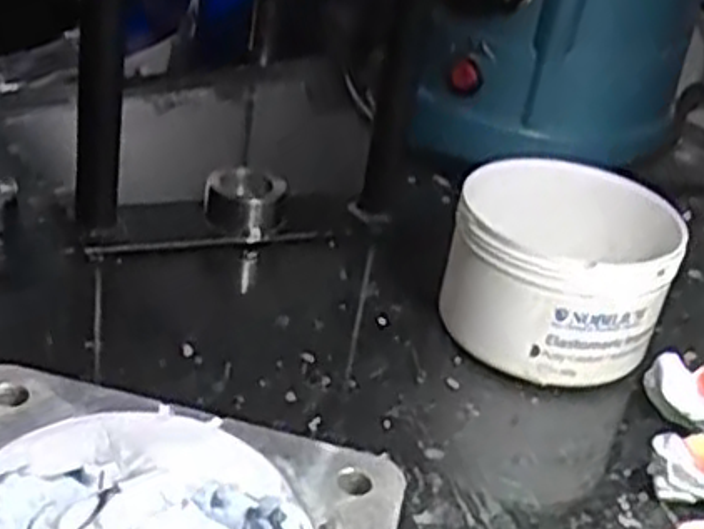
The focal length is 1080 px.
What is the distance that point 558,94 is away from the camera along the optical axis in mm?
566

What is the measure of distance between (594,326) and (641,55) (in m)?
0.207

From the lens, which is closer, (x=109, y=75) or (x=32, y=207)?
(x=109, y=75)

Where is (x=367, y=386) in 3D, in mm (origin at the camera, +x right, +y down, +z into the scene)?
(6, 47, 420)

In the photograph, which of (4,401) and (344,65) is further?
(344,65)

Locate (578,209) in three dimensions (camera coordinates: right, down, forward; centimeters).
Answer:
(9.4, -2.3, 45.7)

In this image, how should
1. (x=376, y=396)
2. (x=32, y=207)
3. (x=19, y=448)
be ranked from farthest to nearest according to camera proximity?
(x=32, y=207) > (x=376, y=396) > (x=19, y=448)

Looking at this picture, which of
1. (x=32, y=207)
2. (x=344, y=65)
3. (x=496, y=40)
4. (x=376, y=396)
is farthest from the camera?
(x=344, y=65)

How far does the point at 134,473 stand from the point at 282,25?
0.638m

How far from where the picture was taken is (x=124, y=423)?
32.8 cm

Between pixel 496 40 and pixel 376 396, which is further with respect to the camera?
pixel 496 40

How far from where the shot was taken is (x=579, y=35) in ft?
1.798

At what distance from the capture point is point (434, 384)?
1.414 ft

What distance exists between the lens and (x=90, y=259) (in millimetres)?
468

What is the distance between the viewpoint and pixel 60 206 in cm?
49.2

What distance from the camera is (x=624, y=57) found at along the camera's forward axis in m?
0.568

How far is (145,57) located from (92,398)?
360 millimetres

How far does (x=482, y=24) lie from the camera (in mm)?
566

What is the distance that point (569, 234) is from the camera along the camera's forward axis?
455 millimetres

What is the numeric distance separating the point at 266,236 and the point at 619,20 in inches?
8.33

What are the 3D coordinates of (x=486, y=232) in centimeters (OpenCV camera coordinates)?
(5.2, -1.2, 42.5)

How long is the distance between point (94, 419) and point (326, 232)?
206 millimetres

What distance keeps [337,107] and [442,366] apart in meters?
0.284
